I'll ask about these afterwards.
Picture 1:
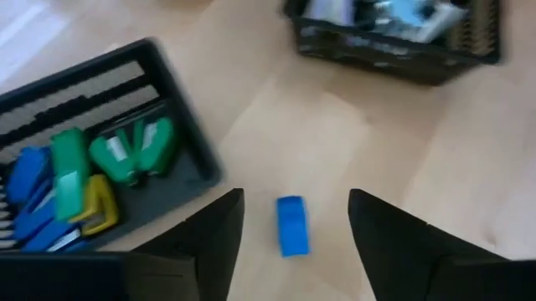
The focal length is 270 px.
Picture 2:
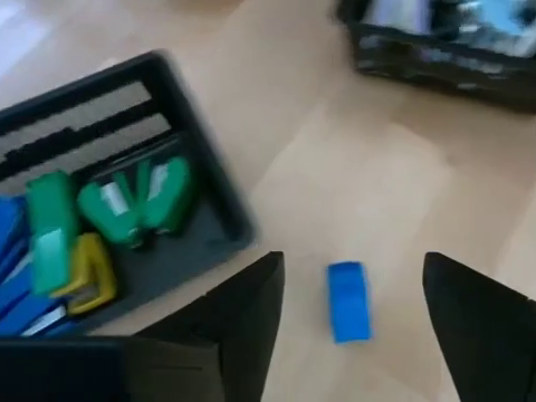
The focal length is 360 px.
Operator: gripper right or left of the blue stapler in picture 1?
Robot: right
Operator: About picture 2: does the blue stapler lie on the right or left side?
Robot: left
